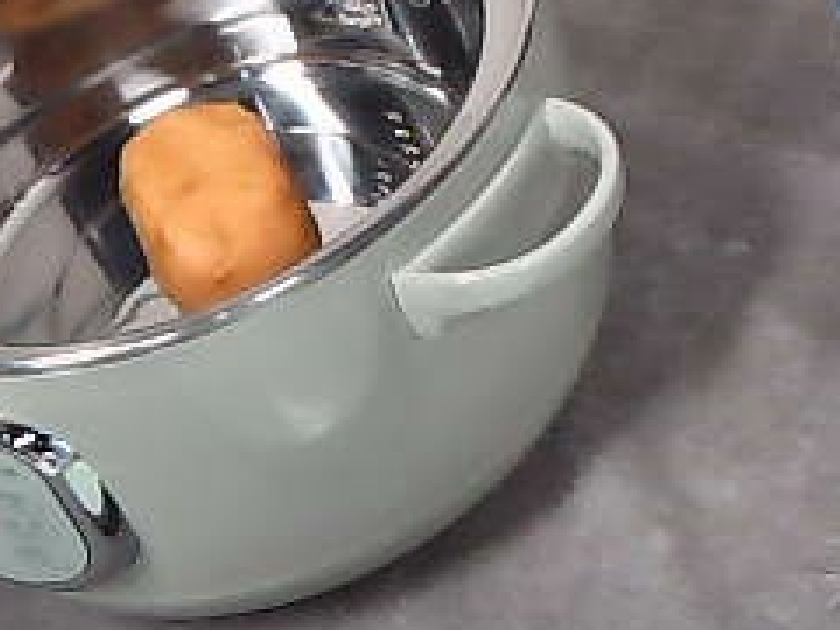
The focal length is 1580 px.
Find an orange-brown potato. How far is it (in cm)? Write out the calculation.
Location: (211, 201)
Opposite edges: (141, 234), (285, 162)
Span in pixels = √((285 - 141)² + (234 - 162)²) = 161 px
True span ≈ 4.9 cm
Depth = focal length · true span / span in pixels = 1580 · 4.9 / 161 = 48.1 cm
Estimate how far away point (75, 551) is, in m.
0.426
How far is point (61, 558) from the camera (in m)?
0.430
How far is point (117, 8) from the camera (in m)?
0.536
